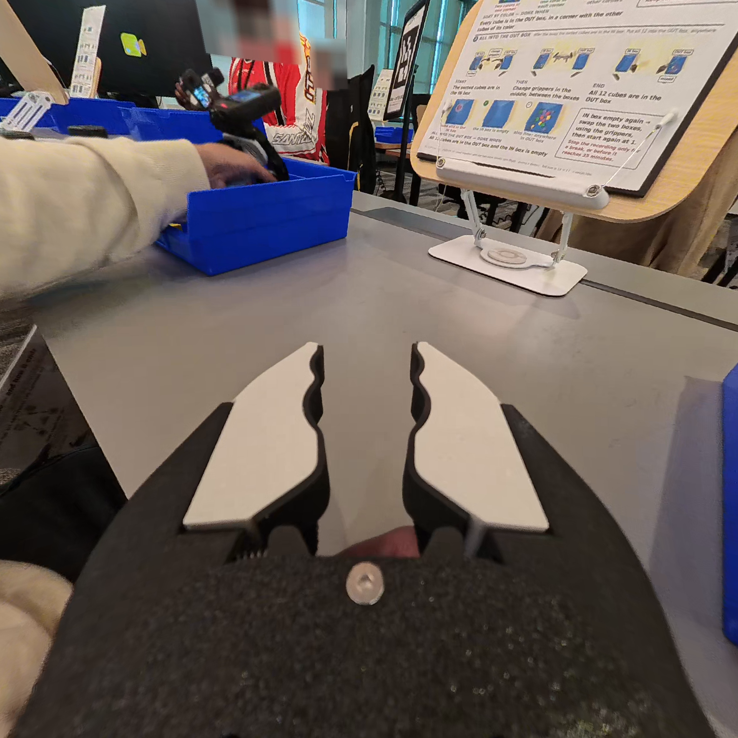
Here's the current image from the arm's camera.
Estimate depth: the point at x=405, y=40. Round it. 43 inches
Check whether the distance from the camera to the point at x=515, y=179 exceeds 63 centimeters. no
